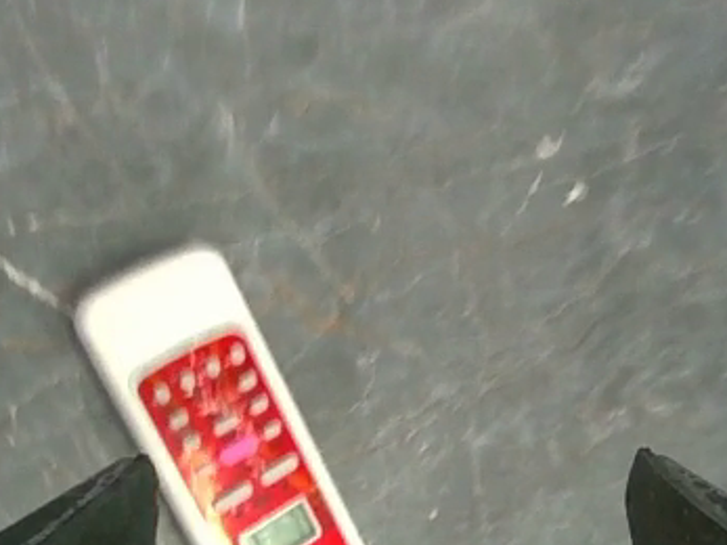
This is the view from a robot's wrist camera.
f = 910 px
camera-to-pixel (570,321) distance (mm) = 398
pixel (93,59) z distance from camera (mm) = 316
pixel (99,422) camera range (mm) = 304
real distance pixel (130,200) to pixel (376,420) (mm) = 122
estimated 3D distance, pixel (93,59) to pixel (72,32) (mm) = 11
